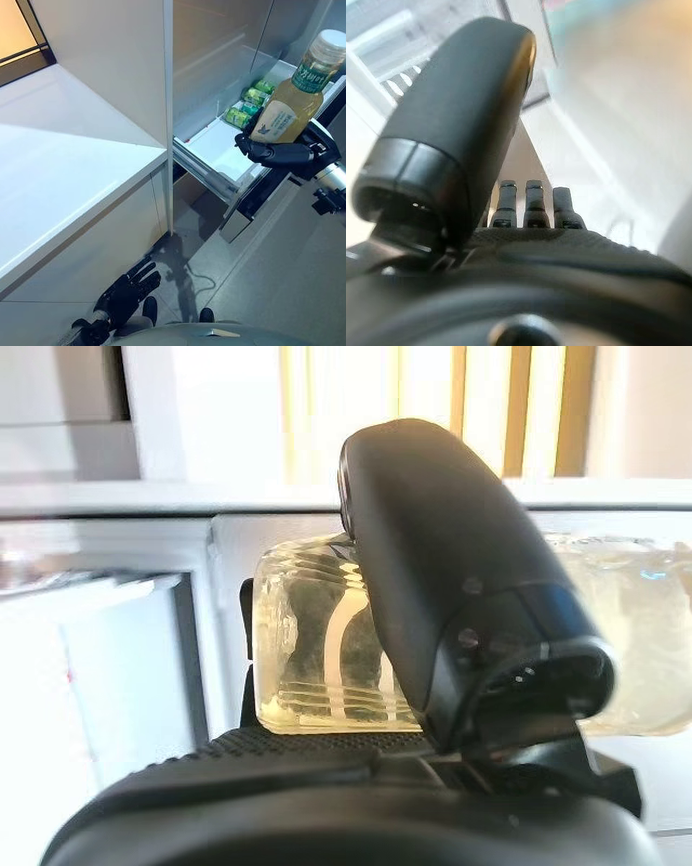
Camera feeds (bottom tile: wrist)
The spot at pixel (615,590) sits 8.2 cm from the camera.
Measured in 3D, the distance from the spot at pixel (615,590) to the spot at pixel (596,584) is 0.5 cm.
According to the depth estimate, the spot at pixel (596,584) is 8.2 cm from the camera.
